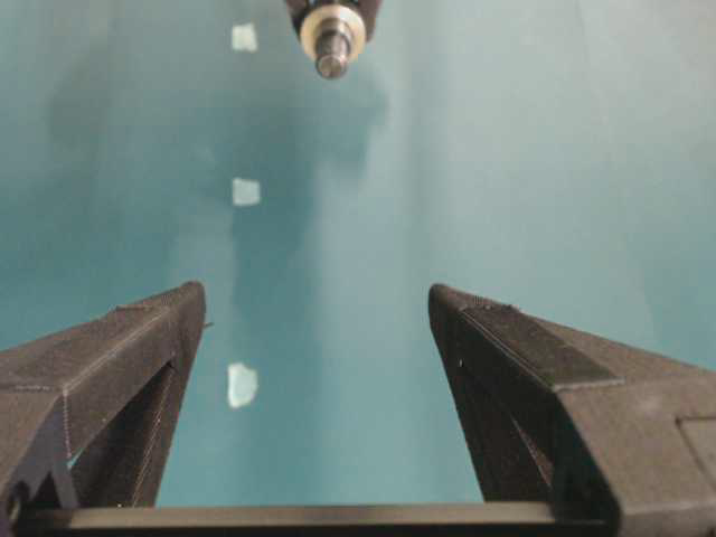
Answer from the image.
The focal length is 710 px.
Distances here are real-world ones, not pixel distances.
The distance separating the point at (130, 324) and the point at (150, 402) is roughly 22 mm.
The distance separating the point at (659, 478) and the point at (714, 184) is roughly 336 mm.
The distance separating the point at (490, 242) and the point at (477, 414) is roughly 205 mm.
The point at (490, 242) is more remote from the camera than the point at (150, 402) by 201 mm.
From the viewpoint of this photo, the point at (714, 184) is 360 mm away.
